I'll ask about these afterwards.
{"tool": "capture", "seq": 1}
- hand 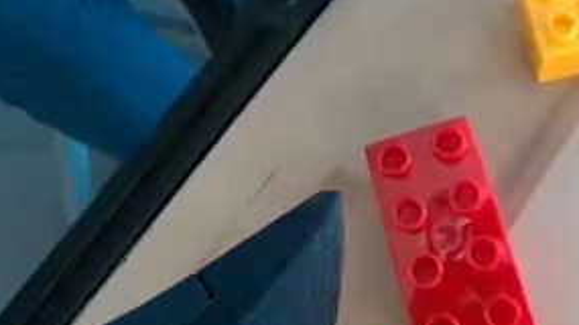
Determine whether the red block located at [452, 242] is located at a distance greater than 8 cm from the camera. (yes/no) yes
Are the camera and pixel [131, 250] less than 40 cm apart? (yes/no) yes
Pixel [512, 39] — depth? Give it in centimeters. 20.6
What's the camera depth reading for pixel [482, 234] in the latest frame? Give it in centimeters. 17.3
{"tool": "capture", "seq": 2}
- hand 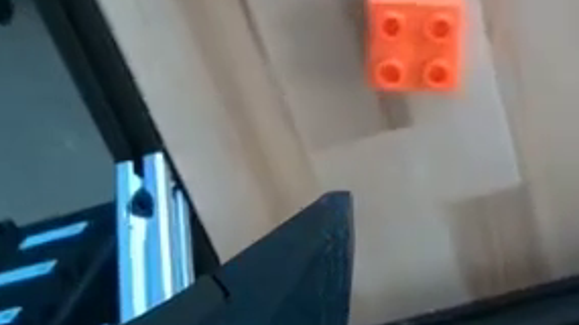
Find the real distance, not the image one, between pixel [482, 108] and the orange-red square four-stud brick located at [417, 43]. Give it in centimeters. 4.7
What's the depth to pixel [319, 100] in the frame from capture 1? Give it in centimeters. 21.9
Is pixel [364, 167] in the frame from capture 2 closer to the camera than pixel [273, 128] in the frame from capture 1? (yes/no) no
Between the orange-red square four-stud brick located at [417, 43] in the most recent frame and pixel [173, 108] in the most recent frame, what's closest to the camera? orange-red square four-stud brick located at [417, 43] in the most recent frame
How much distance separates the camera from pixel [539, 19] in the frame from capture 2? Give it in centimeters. 22.7
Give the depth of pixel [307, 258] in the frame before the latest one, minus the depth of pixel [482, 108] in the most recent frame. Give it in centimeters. -16.0
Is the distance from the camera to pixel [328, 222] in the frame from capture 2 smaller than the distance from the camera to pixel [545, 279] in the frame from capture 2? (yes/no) yes
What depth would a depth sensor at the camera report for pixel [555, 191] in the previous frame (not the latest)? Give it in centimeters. 18.9
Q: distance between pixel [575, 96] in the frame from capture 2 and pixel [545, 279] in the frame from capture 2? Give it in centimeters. 8.7
